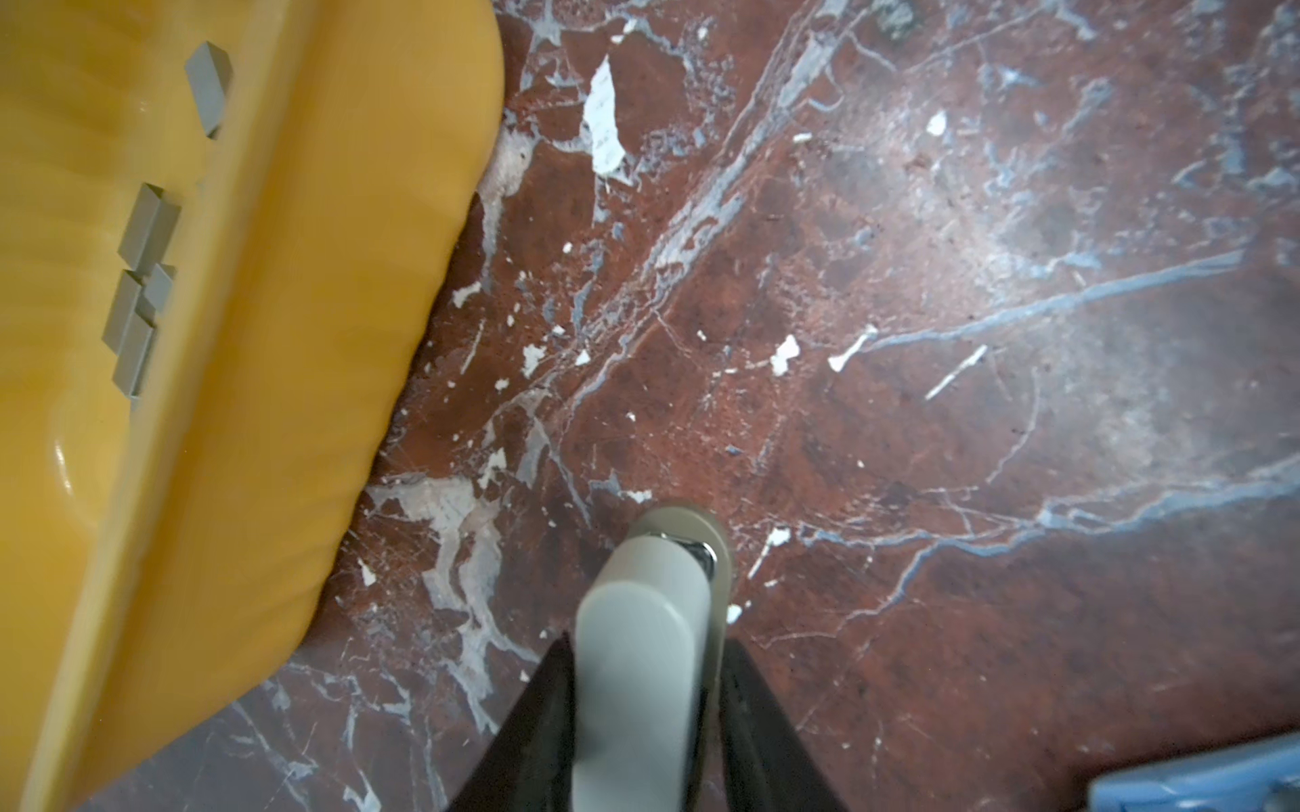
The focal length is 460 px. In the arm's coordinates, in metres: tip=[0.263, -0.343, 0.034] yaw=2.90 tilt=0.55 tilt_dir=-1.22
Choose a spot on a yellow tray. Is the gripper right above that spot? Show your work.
Yellow tray: at (178, 511)
Spot straight below the gripper: (644, 667)
Gap right in the picture ≈ -0.078 m
Gap up in the picture ≈ 0.032 m
Picture right, in the arm's axes = (cos(yaw), sin(yaw)) = (cos(2.90), sin(2.90)) = (-0.971, 0.239)
Picture up, in the arm's axes = (-sin(yaw), cos(yaw)) = (-0.239, -0.971)
Move = gap right × picture right + gap up × picture up = -0.078 × (-0.971, 0.239) + 0.032 × (-0.239, -0.971) = (0.068, -0.050) m
New position = tip + move = (0.263, -0.343) + (0.068, -0.050) = (0.331, -0.393) m
Distance to move = √(0.068² + (-0.050)²) = 0.084 m
Lined up (within 0.02 m)? 0.084 ≥ 0.02, so no
